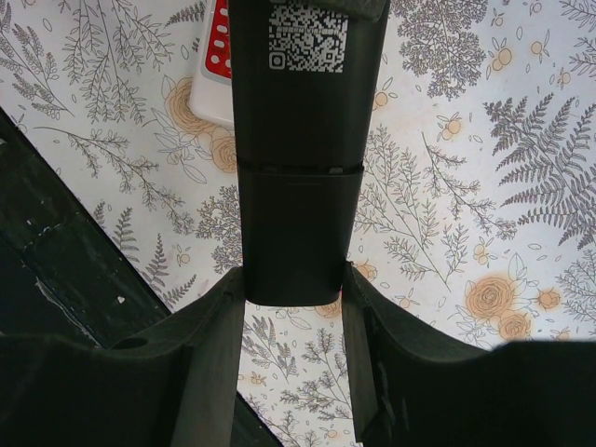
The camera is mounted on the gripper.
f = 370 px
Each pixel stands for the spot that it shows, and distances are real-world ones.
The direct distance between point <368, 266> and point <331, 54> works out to 23.1 cm.
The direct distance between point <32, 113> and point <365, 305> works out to 27.6 cm.
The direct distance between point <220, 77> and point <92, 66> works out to 9.0 cm.
